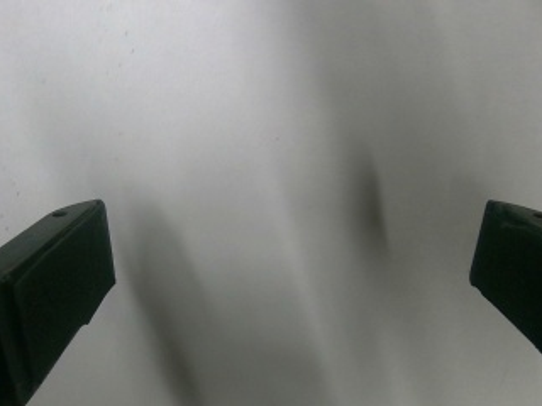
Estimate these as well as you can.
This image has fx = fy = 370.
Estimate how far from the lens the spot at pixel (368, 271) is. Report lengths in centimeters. Depth: 12.2cm.
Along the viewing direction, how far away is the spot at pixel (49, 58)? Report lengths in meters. 0.101m.
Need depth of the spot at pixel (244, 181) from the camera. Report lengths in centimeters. Roughly 11.3cm from the viewpoint.
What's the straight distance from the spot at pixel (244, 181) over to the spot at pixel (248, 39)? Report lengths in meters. It's about 0.042m.
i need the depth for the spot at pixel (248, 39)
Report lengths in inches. Somewhere near 4.2in.
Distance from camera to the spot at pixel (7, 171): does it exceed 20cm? no
